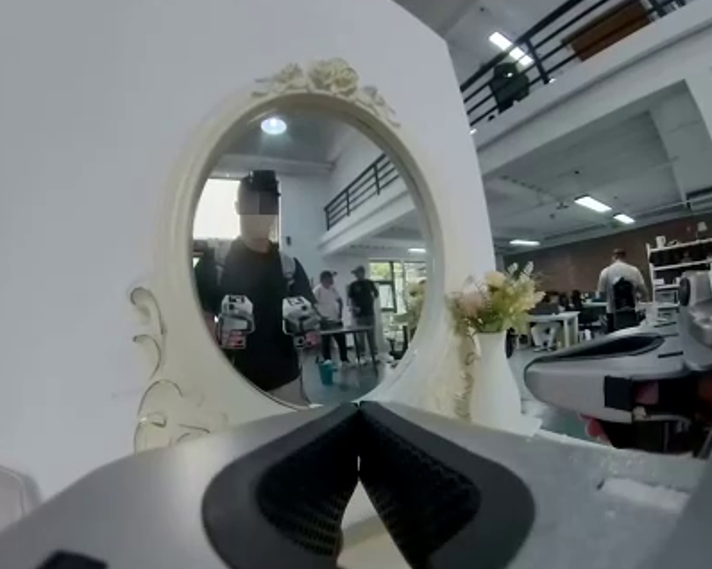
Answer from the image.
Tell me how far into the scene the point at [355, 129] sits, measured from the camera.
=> About 51.5 cm.
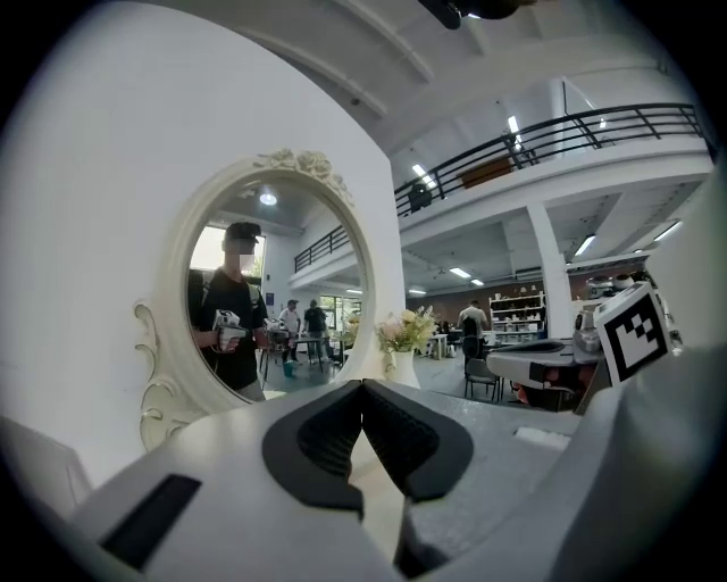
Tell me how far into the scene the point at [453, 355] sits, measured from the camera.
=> About 483.5 cm.
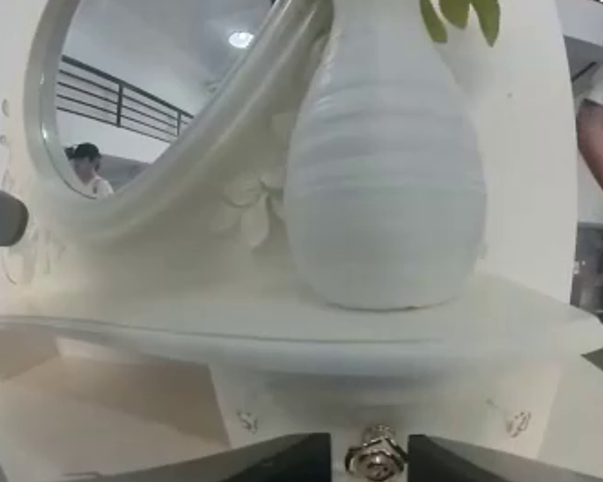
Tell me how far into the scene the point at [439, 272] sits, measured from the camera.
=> About 10.3 cm.
